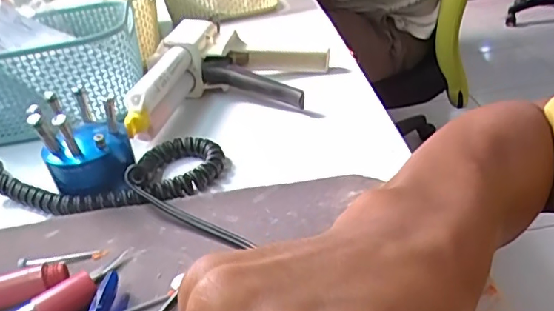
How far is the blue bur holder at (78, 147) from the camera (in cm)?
35.5
